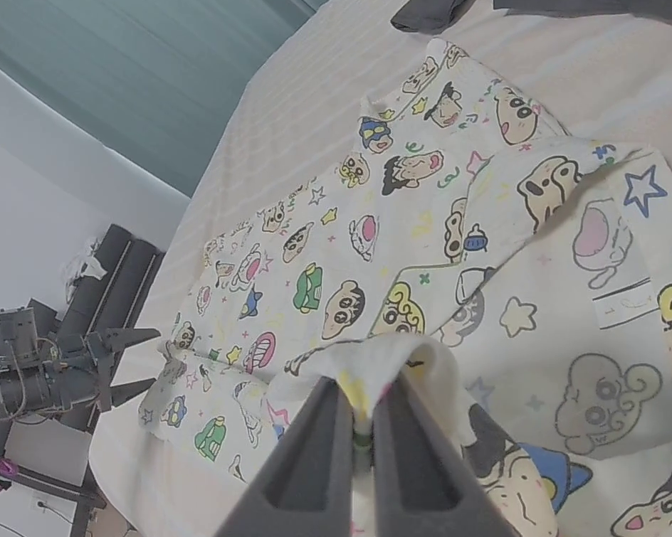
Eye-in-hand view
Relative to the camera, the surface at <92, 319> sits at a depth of 1.940 m.
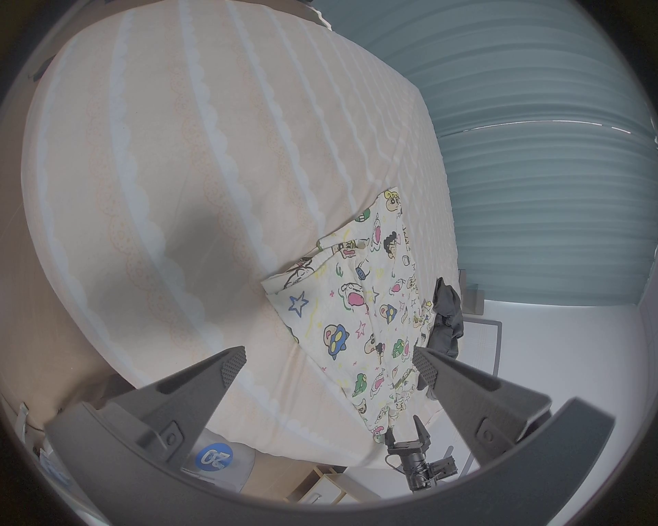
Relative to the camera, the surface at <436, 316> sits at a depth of 0.695 m.
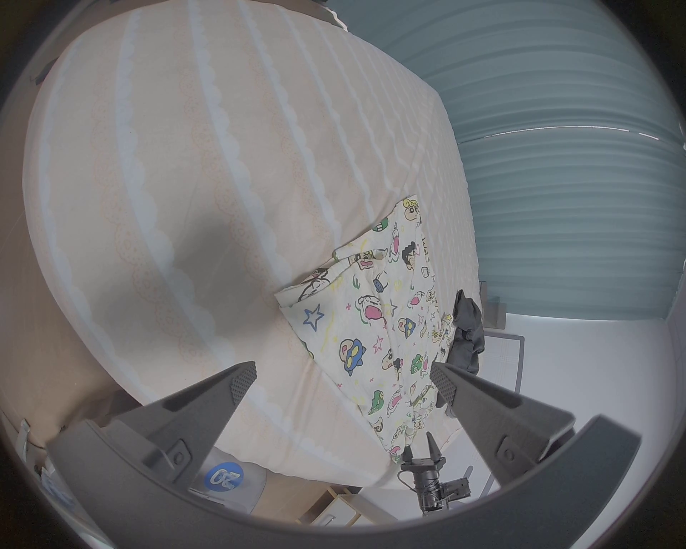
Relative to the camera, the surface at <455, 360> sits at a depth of 0.586 m.
